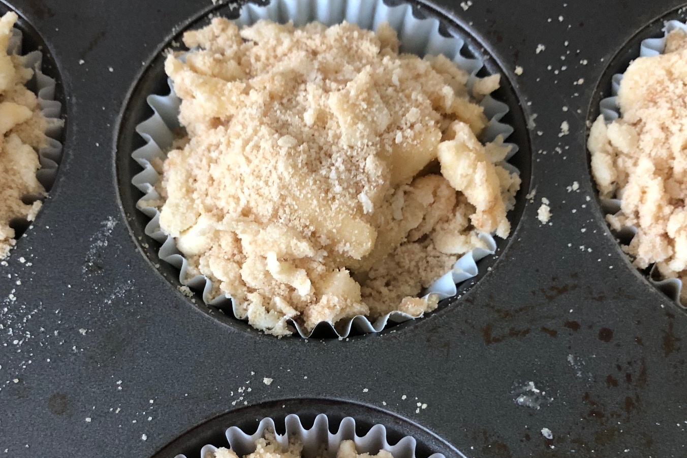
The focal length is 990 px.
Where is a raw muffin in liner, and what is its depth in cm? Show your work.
Pixel: (329, 16)
Endpoints: (156, 240), (461, 40)
Size in the image = √((461 − 156)² + (240 − 40)²) = 365 px
Real size ≈ 6.4 cm
Depth = focal length × real size / size in the image = 990 × 6.4 / 365 = 17.4 cm
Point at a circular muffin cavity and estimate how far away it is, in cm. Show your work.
Pixel: (322, 160)
Endpoints: (120, 151), (516, 169)
Size in the image = √((516 − 120)² + (169 − 151)²) = 396 px
Real size ≈ 6.5 cm
Depth = focal length × real size / size in the image = 990 × 6.5 / 396 = 16.2 cm
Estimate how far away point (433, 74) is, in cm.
16.7
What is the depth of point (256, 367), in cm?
15.8
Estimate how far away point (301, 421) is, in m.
0.16
